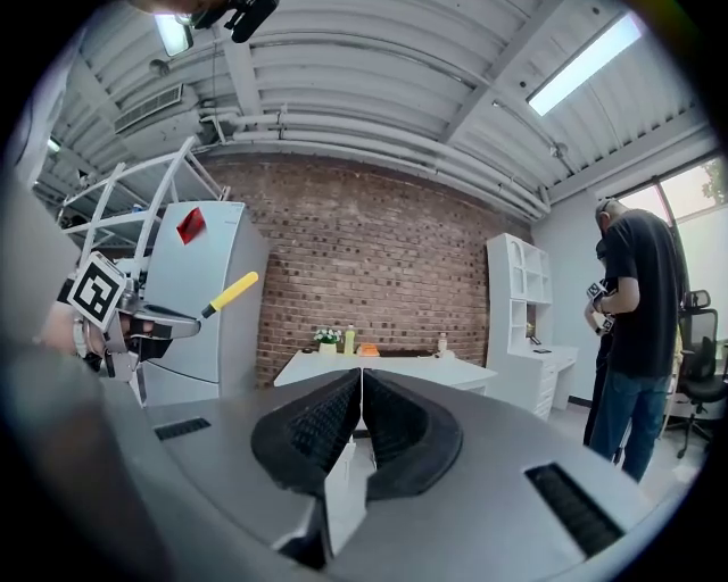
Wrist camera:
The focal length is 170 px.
Tell me how far into the scene point [387, 176] sits, measured from the camera. [feet] Number only.
5.0
Guess how far the screwdriver at [230, 292] is from the lens. [feet] Number only.
0.8
Range to point [357, 205]? [feet] Number only.
4.7
Is the separation between point [214, 360] and the camera under 4 feet?
Yes.
Find the depth of point [473, 275]. [feet] Number only.
5.2
How far is point [356, 217] from where the picture was taken? [feet] Number only.
4.7
For this image, is point [451, 263] less than 10 feet away from the camera?
Yes.
How far are point [356, 217] and the screwdriver at [230, 292] from each other? [feet] Number only.
4.4
